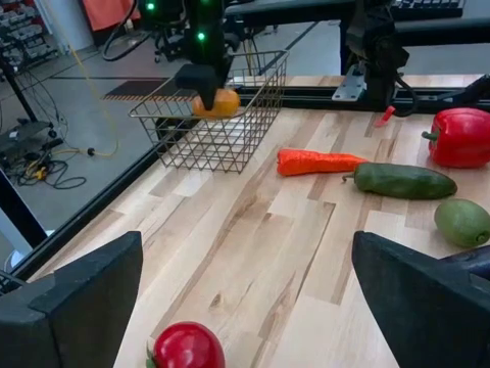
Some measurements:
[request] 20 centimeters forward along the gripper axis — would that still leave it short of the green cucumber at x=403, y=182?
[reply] yes
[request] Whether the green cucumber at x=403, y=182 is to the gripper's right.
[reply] yes
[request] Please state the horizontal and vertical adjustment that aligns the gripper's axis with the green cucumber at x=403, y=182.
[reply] right: 23.2 centimeters, down: 8.7 centimeters
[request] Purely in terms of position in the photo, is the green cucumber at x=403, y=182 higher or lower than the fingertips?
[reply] higher
